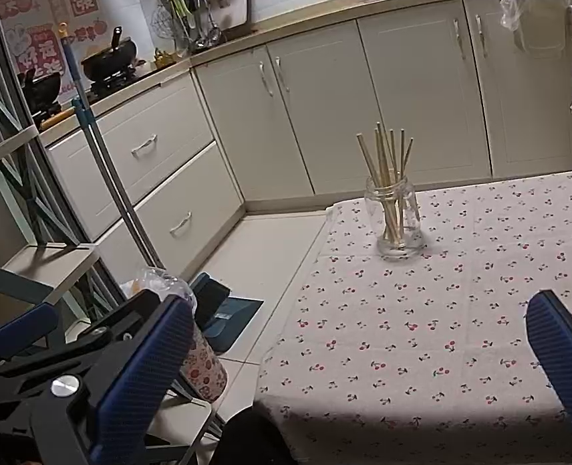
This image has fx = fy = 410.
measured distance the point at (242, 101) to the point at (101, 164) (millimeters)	791
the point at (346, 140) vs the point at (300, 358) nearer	point at (300, 358)
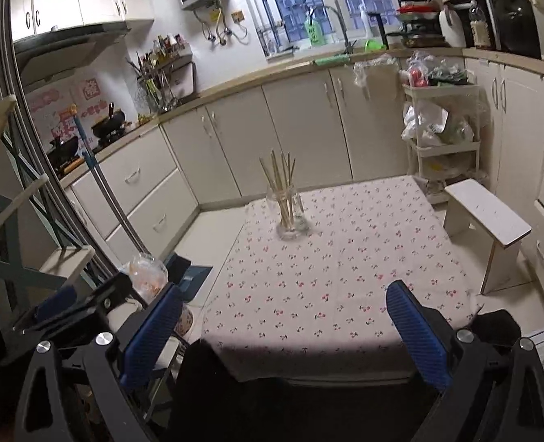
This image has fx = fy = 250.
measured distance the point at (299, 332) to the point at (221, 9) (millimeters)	2004
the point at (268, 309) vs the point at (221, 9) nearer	point at (268, 309)
